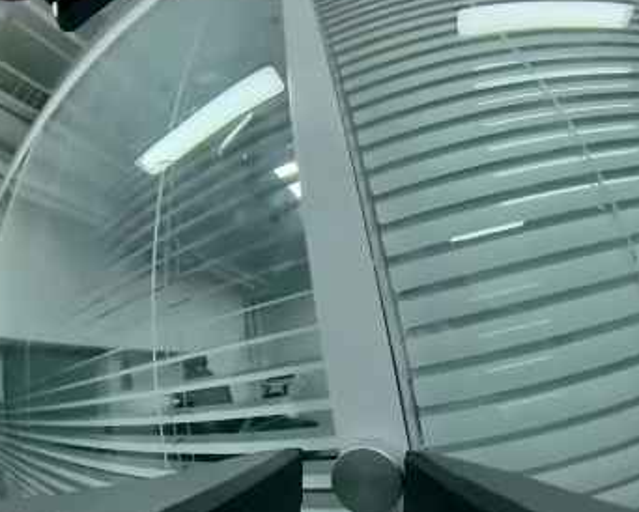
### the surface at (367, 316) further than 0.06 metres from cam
yes

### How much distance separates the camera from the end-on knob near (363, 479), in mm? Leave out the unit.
86

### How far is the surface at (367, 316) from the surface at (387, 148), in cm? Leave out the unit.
11.2

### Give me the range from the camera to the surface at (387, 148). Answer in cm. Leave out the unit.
18.0

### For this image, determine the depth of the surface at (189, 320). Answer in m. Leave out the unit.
0.227

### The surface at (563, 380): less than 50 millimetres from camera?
no

